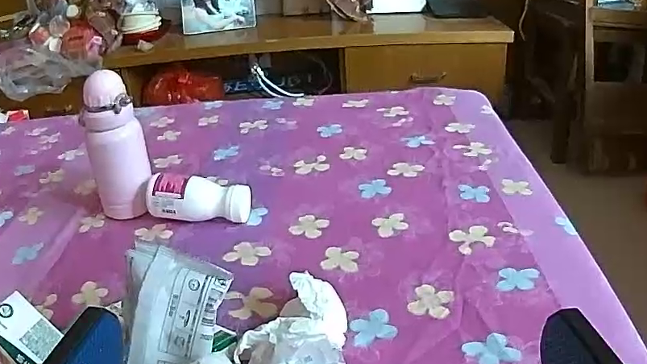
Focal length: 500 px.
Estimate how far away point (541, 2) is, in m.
1.512
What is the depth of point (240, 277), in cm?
44.5
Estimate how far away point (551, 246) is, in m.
0.451
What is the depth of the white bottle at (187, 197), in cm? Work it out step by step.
True size ~ 11.6 cm
Opposite edges: (145, 192), (251, 206)
Size in pixels = sqrt((251 - 145)**2 + (206 - 192)**2) = 107 px
Distance from the camera = focal length * true size / size in pixels = 500 * 11.6 / 107 = 54.2 cm
